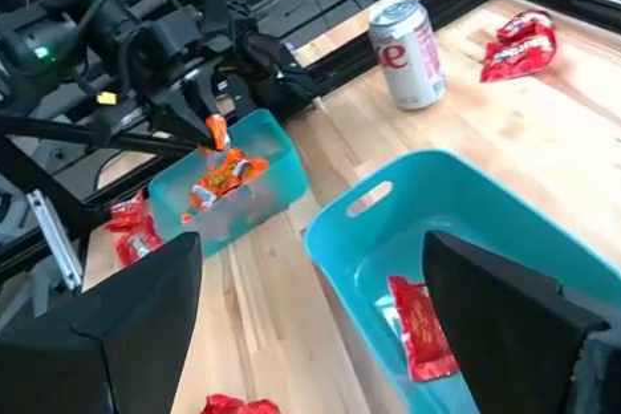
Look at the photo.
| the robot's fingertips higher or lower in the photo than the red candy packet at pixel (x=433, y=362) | Higher. |
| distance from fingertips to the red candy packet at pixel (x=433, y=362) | 265 mm. |
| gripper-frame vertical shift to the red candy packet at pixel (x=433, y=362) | Down: 188 mm. |
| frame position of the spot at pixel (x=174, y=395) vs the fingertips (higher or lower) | Lower. |
